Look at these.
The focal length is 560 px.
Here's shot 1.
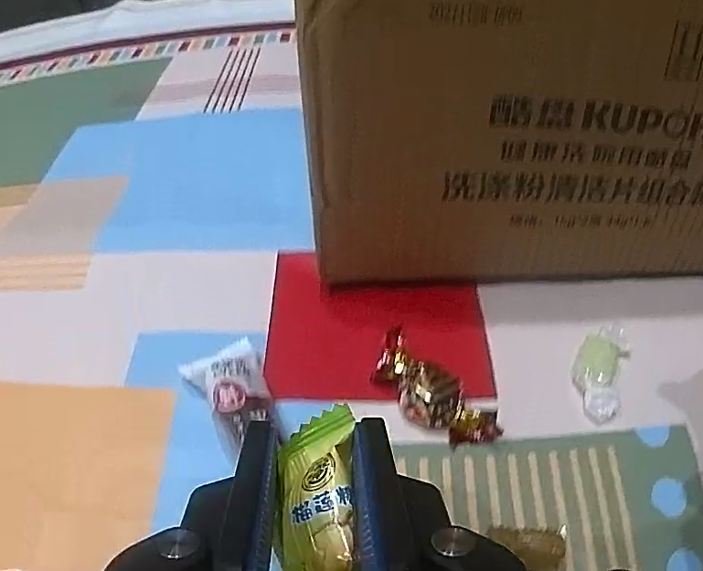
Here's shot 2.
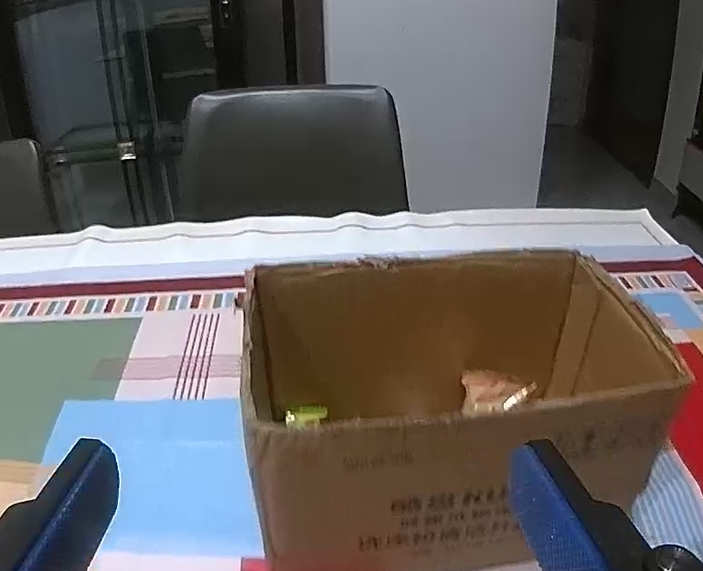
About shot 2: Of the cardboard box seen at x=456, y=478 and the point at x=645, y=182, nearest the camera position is the cardboard box seen at x=456, y=478.
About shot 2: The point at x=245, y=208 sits 95.5cm from the camera.
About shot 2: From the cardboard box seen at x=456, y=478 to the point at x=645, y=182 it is 298.9cm.
